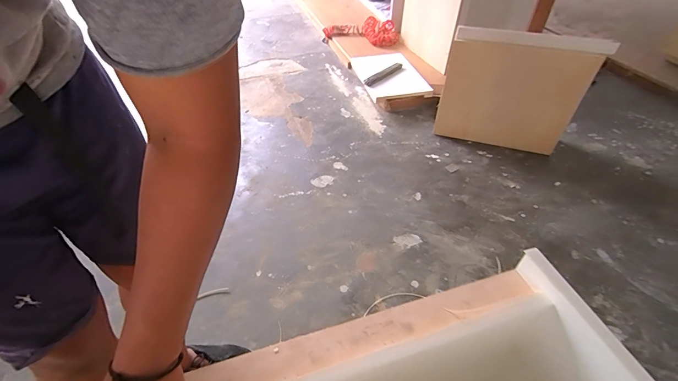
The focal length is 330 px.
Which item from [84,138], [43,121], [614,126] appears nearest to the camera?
[43,121]

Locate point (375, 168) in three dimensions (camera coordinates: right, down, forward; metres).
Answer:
(0.157, -0.095, 1.436)

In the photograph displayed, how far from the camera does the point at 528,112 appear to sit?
1.411 meters

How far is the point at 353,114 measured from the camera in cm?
175.4

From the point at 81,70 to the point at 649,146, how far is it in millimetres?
2217

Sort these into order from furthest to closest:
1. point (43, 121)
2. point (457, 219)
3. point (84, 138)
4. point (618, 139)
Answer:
point (618, 139) → point (457, 219) → point (84, 138) → point (43, 121)

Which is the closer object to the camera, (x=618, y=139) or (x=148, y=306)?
(x=148, y=306)

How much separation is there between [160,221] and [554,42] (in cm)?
148.2

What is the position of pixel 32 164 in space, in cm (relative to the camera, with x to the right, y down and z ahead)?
(-33.8, -2.9, 36.4)

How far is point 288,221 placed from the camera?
125.4 cm

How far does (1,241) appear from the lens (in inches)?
14.87

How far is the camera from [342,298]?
1.019 metres

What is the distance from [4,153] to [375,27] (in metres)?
2.286

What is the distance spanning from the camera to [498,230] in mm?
1216

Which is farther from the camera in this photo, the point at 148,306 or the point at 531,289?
the point at 531,289

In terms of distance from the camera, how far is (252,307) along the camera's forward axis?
0.991m

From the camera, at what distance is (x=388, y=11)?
7.923ft

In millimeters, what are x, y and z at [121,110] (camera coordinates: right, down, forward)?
(-309, -114, 470)

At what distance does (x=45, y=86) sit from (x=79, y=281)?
26.5cm

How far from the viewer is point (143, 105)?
0.813ft

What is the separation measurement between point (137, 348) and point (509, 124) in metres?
1.569

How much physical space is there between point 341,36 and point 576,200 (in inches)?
67.63
